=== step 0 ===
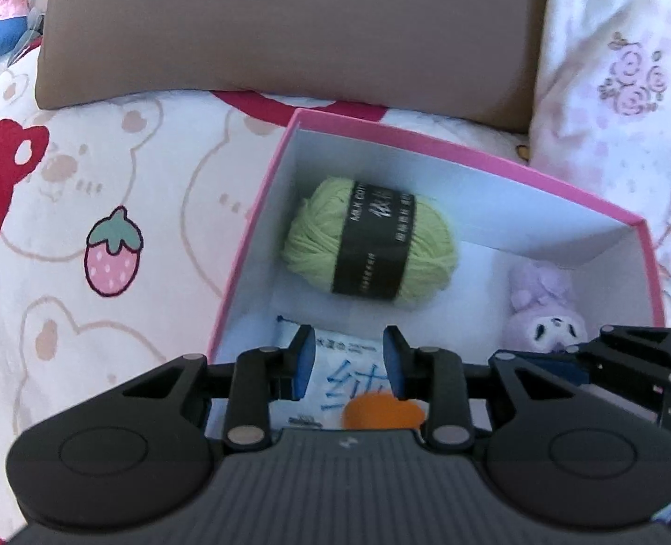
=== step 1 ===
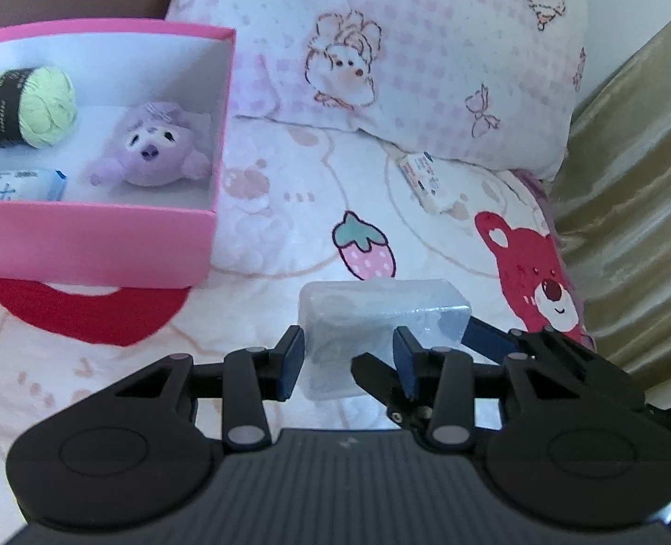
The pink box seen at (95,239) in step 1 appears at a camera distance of 17.1 cm.
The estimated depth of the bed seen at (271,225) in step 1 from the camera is 31.7 cm.
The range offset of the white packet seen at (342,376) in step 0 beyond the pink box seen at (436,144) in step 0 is 3.3 cm.
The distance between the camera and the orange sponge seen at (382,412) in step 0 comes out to 21.2 cm.
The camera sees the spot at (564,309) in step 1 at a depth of 43.9 cm.
